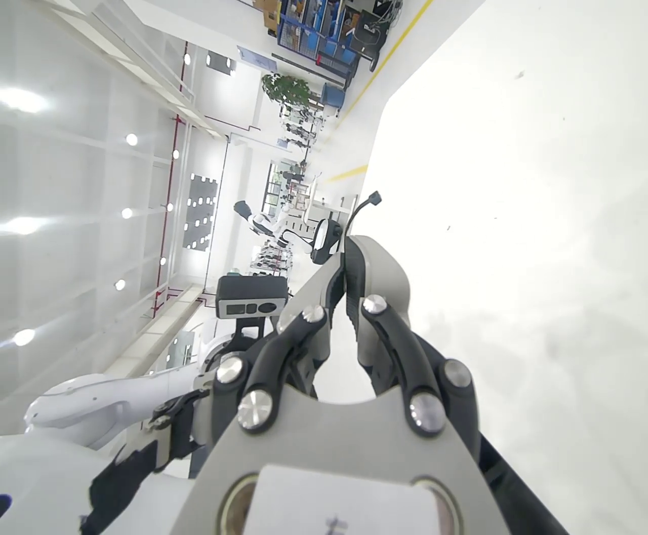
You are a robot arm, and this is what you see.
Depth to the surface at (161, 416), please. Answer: 18.0 cm
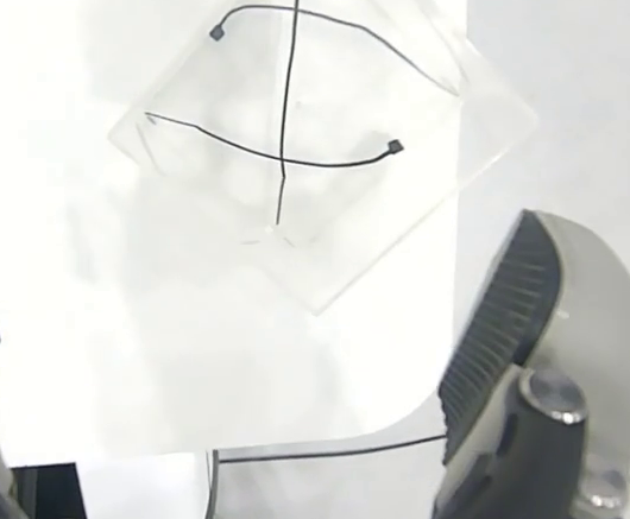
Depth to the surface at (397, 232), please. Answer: 22.6 cm
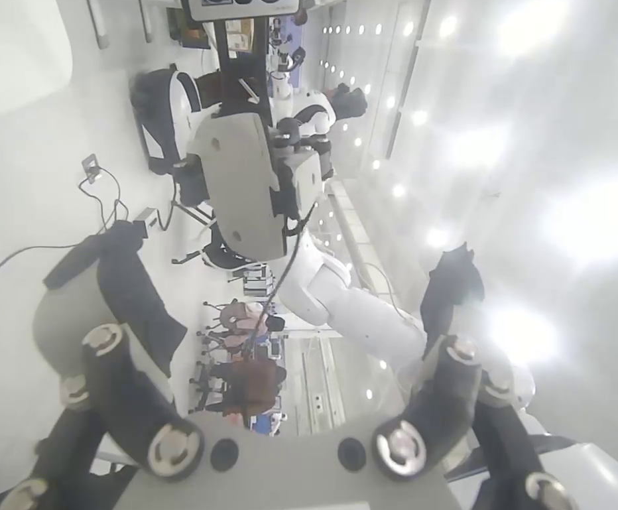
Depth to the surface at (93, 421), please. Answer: 7.3 cm
